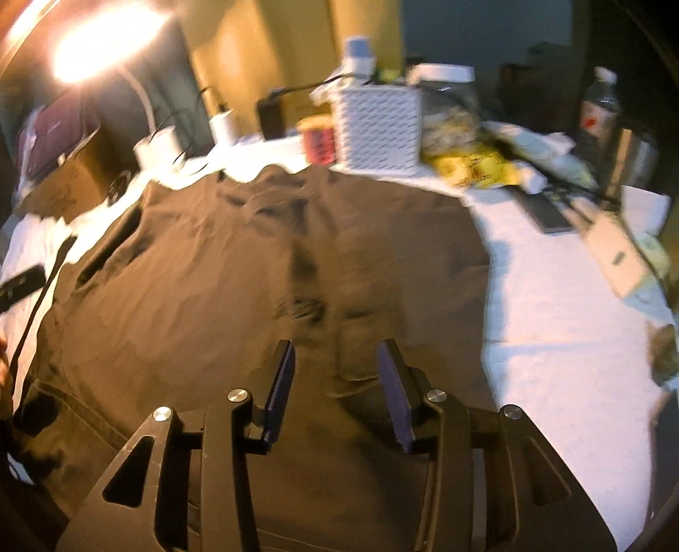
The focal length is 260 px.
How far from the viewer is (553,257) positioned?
192 millimetres

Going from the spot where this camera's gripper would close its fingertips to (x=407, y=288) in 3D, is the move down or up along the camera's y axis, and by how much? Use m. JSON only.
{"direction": "up", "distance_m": 0.029}

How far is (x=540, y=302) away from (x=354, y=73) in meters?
0.31

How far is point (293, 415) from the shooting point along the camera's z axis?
135mm

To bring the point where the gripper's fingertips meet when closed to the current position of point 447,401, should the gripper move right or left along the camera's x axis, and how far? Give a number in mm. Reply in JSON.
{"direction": "right", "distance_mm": 34}

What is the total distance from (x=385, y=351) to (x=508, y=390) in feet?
0.34

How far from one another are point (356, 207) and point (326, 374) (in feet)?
0.51

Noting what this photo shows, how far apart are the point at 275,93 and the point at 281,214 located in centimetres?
22.3

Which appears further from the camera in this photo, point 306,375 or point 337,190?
point 337,190

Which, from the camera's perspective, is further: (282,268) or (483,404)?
(282,268)

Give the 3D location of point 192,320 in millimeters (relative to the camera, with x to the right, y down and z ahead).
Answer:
(-113, 34, 184)

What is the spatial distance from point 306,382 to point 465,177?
9.96 inches

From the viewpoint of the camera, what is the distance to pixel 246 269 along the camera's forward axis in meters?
0.21

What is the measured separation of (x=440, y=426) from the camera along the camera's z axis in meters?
0.06

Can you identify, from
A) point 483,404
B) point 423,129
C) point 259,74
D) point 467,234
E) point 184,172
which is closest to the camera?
point 483,404

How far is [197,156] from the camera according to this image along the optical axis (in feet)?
1.36

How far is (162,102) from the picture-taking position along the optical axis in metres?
0.32

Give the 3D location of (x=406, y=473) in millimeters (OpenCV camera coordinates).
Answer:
(37, 104, 107)

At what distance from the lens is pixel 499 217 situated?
23.5 cm

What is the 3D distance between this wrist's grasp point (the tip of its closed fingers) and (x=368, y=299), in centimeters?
5.5

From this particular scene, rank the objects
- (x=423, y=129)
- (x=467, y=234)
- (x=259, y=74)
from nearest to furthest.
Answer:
(x=467, y=234), (x=423, y=129), (x=259, y=74)

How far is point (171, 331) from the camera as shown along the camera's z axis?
17.8 centimetres

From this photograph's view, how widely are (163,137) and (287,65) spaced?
0.26 m

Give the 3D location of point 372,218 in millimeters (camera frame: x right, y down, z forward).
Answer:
(32, -52, 226)

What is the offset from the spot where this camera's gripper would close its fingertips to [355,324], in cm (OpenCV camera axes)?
(1.1, -0.7, 3.8)

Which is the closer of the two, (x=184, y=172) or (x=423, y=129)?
(x=423, y=129)

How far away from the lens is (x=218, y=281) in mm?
206
